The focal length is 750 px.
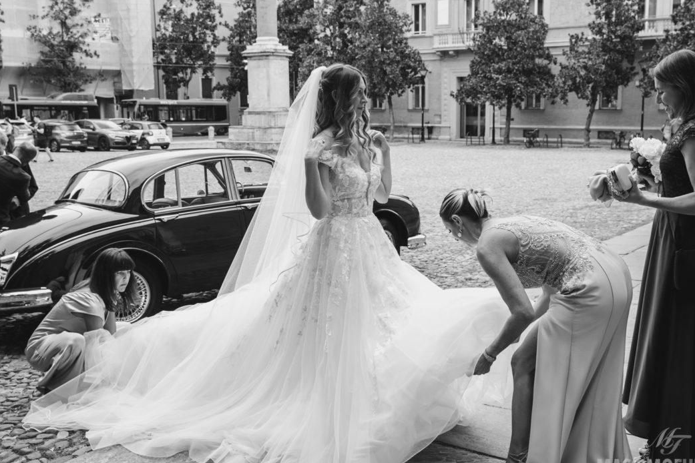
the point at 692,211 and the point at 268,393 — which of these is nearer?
the point at 692,211

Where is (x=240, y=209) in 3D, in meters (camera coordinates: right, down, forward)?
(-1.00, -0.21, 7.11)

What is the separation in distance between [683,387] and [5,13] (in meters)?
53.2

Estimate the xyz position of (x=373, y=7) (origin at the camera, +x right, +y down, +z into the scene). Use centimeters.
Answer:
(132, -1128, 3808)

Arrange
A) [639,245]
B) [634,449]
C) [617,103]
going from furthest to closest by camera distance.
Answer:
1. [617,103]
2. [639,245]
3. [634,449]

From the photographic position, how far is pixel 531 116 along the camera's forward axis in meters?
41.0

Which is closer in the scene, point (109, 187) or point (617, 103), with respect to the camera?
point (109, 187)

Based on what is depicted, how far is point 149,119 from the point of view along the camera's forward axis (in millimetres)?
47264

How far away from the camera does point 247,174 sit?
24.4 ft

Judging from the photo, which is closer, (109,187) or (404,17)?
(109,187)

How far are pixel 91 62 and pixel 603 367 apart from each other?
53.8 m

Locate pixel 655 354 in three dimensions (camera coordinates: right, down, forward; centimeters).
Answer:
(139, 55, 334)

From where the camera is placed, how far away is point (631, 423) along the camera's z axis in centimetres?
350

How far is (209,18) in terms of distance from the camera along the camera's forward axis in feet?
177

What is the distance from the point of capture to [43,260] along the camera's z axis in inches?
237

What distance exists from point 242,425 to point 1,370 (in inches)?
102

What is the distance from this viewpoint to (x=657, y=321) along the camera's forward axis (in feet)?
10.9

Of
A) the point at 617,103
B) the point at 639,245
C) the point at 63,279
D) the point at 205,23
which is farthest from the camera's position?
the point at 205,23

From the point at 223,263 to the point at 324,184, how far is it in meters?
3.10

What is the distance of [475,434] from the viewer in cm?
409

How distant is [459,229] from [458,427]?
57.7 inches

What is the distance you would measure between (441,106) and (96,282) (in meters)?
40.4

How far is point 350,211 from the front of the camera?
4.23 metres
